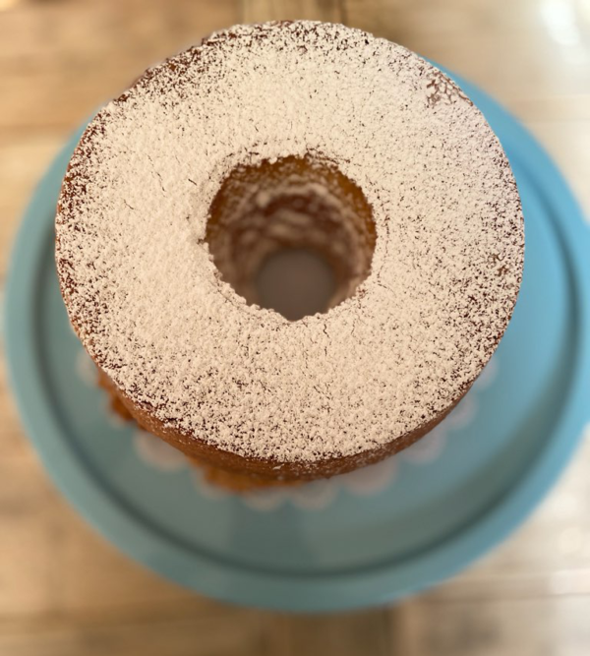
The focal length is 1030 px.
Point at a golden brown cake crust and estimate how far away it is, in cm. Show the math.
Location: (320, 341)
Edges: (64, 298), (520, 255)
Size in the image = √((520 - 64)² + (298 - 255)²) = 458 px
Physical size ≈ 22.5 cm
Distance from the camera = focal length · physical size / size in the image = 1030 · 22.5 / 458 = 50.6 cm
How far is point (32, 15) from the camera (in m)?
0.731
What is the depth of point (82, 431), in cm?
63.5
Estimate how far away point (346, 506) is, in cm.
63.0
